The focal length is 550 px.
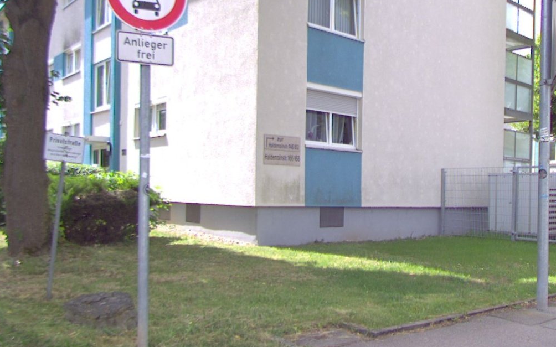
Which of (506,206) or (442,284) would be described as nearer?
(442,284)

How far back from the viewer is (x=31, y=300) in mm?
6537

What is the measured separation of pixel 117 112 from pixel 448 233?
34.9 feet

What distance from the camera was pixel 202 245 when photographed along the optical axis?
10.9 metres

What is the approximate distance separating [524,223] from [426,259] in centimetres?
581

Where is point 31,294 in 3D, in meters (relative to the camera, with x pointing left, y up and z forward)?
(2.82, -1.36, 6.80)

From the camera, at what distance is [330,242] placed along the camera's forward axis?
12828 mm

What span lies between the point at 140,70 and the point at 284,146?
6531 millimetres

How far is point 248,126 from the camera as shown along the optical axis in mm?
11942

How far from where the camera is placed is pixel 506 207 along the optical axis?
1469 centimetres

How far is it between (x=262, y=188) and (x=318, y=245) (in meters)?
1.67

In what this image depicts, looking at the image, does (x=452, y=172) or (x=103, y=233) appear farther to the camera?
(x=452, y=172)

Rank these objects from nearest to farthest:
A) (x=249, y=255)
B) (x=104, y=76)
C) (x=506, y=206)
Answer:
(x=249, y=255) → (x=506, y=206) → (x=104, y=76)

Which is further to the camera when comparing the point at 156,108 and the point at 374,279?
the point at 156,108

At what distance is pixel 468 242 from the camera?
39.8 ft

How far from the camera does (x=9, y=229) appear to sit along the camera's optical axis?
873cm

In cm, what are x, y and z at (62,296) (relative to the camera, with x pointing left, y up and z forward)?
(242, -137, 664)

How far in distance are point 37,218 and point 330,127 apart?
673 centimetres

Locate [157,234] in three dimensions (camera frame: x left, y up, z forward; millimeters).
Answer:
(2661, -1344, 12877)

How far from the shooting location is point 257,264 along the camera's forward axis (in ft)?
29.9

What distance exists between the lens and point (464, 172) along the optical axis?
52.3 feet

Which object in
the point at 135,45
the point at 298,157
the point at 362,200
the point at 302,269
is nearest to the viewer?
the point at 135,45

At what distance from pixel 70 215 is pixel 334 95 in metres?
6.25
